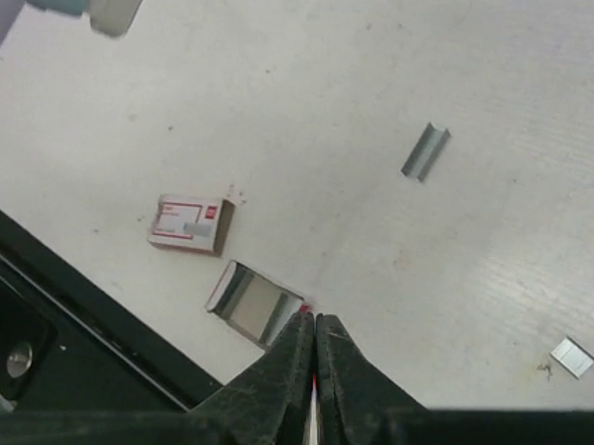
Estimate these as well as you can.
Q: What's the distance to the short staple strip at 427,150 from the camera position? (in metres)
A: 0.338 m
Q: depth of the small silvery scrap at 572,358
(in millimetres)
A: 259 mm
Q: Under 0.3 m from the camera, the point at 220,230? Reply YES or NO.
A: NO
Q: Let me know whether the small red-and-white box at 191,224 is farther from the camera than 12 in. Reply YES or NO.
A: YES
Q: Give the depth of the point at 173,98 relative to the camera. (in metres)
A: 0.476 m
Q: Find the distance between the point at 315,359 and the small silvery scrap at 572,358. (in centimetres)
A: 20.6 cm
